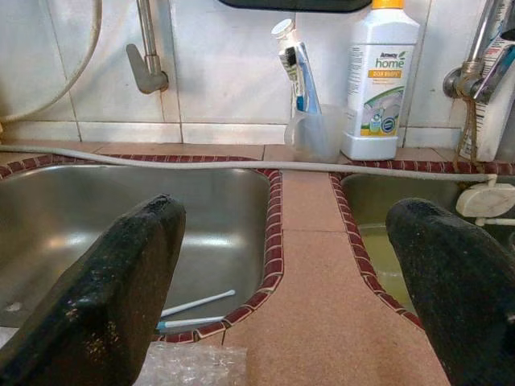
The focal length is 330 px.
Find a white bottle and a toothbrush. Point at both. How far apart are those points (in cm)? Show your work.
White bottle: at (385, 38), depth: about 41.5 cm
Toothbrush: at (187, 305), depth: about 43.7 cm
Difference in the image plane: about 43.6 cm
Depth difference = 43.7 - 41.5 = 2.2 cm
Total distance = sqrt(difference in the image plane^2 + depth difference^2) = sqrt(43.6^2 + 2.2^2) = 43.7 cm
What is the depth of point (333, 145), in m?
0.454
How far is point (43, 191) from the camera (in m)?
0.507
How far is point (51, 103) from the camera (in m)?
0.551
